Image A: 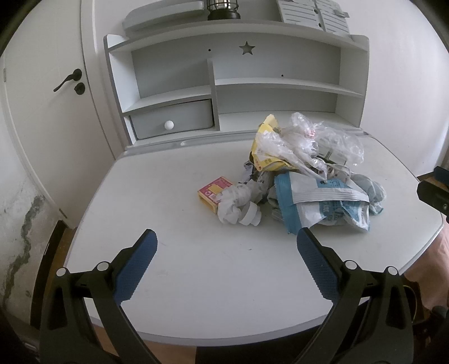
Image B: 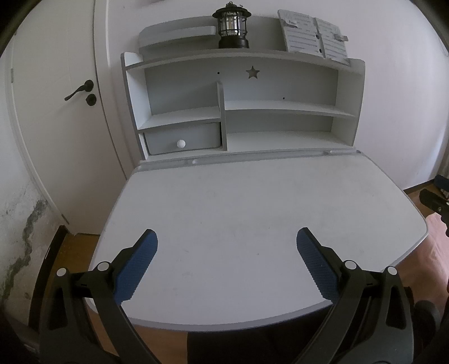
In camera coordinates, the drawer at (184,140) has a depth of 19.3 inches.
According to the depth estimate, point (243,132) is 24.4 inches from the camera.
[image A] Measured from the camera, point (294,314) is 5.0 inches away.
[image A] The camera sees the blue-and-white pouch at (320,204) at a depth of 6.4 inches.
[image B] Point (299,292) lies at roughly 7.2 inches from the camera.
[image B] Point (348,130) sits 20.5 inches from the camera.
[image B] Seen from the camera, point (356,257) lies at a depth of 8.1 inches.
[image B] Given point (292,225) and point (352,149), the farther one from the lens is point (352,149).
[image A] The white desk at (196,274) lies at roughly 6.8 inches from the camera.
